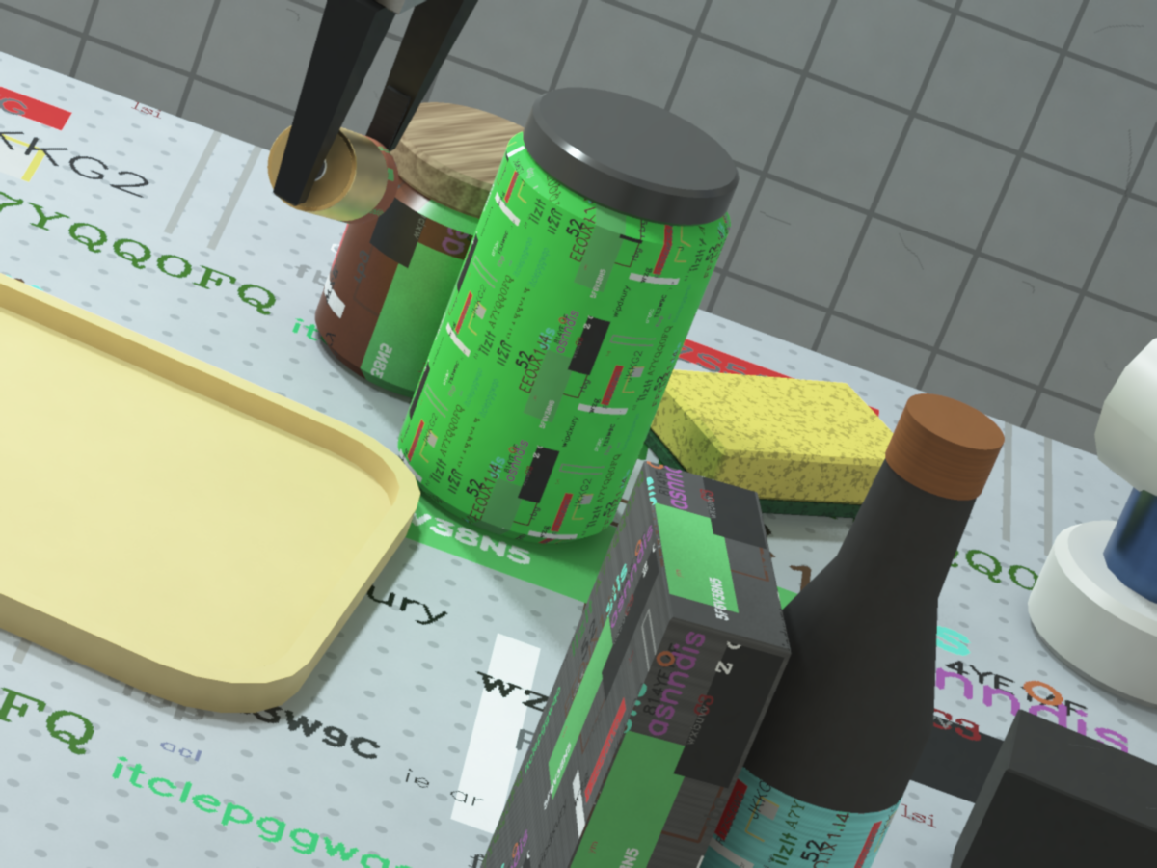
measured distance the jar located at (569, 315) to the point at (98, 580) - 0.20 m
depth reading for the battery located at (346, 178) - 1.21 m
the bottle located at (861, 659) vs the point at (840, 388) nearer - the bottle located at (861, 659)
camera-to-sponge located at (772, 439) distance - 1.68 m
est. distance the point at (840, 388) to the bottle located at (861, 659) - 0.51 m
